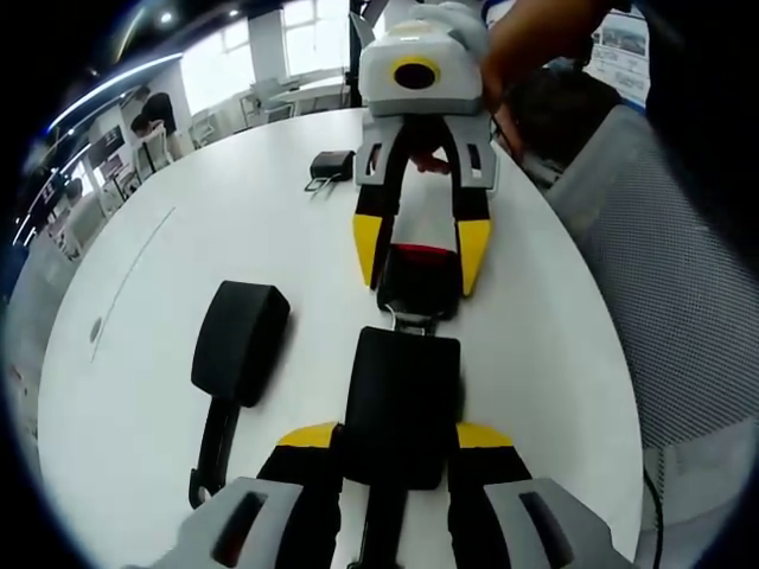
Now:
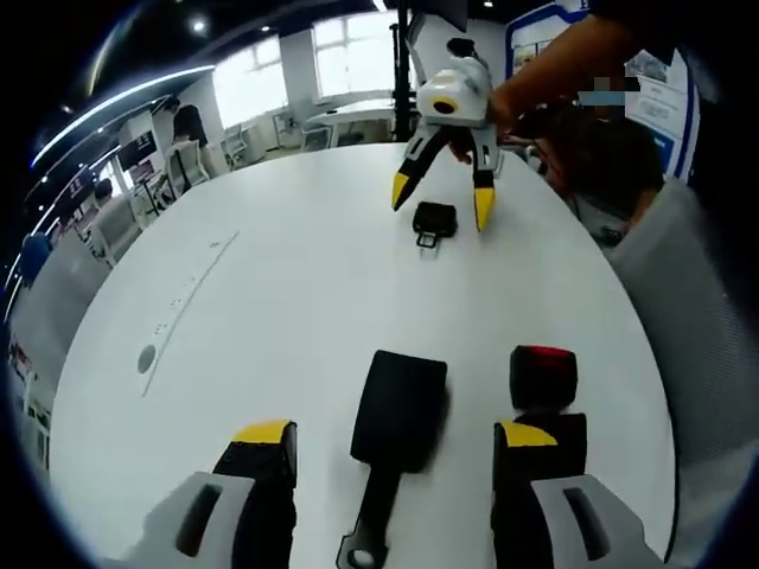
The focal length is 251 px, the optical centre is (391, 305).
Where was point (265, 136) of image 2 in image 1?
[232, 119]
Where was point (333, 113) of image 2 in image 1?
[296, 90]
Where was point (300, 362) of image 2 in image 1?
[190, 302]
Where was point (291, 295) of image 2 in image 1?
[198, 248]
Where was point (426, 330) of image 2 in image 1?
[295, 261]
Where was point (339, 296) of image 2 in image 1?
[232, 242]
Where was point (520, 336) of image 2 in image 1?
hidden
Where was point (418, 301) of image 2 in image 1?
[296, 237]
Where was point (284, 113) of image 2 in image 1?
[251, 94]
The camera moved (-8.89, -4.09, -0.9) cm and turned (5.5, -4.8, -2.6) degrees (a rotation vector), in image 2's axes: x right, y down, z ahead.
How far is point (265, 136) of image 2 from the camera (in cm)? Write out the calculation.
Match in image 1: (232, 119)
Lens distortion: too large to triangulate
Depth ≈ 306.0 cm
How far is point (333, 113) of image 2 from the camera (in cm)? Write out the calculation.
Match in image 1: (296, 90)
Lens distortion: too large to triangulate
Depth ≈ 146.9 cm
